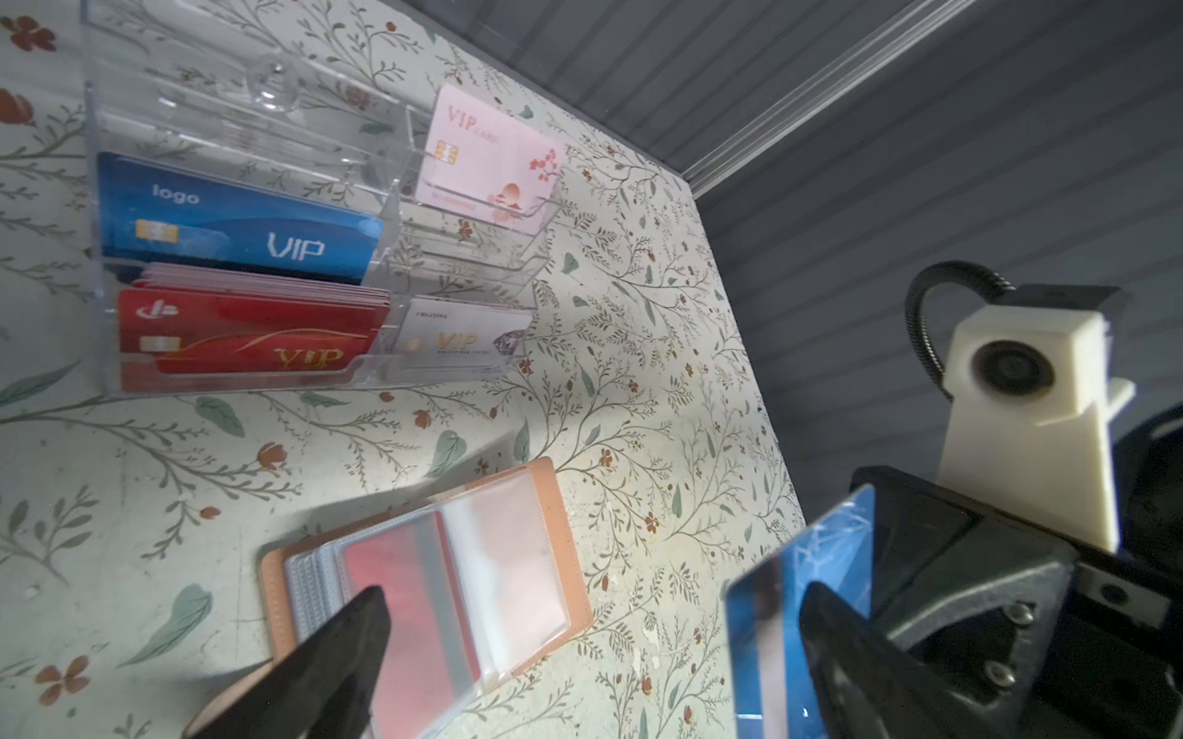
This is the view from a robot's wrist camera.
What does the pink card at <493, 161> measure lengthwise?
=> Measured end to end, the pink card at <493, 161> is approximately 8.5 cm.
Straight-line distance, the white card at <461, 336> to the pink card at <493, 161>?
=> Going straight from the white card at <461, 336> to the pink card at <493, 161> covers 10.0 cm.
